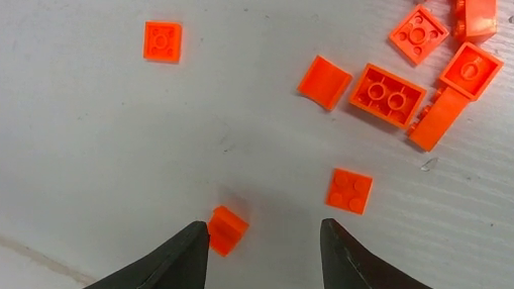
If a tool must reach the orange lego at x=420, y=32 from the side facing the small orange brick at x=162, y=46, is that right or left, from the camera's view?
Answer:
left
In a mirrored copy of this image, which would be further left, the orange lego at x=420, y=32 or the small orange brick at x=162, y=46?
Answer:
the orange lego
